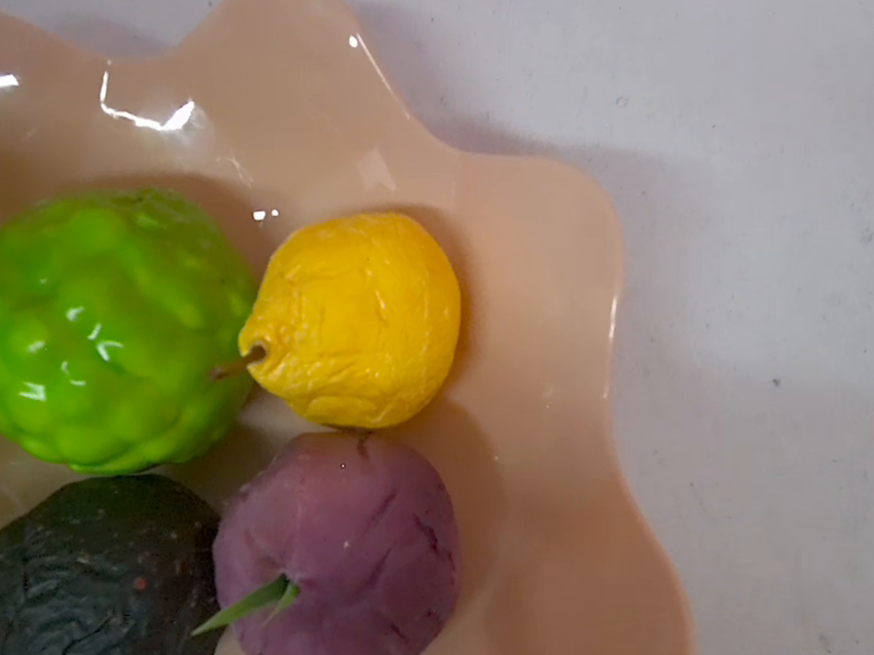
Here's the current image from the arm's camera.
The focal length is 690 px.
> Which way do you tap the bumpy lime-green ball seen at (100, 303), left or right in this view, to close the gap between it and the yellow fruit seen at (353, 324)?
right
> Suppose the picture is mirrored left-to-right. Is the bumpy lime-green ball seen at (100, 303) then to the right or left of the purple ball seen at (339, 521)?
right
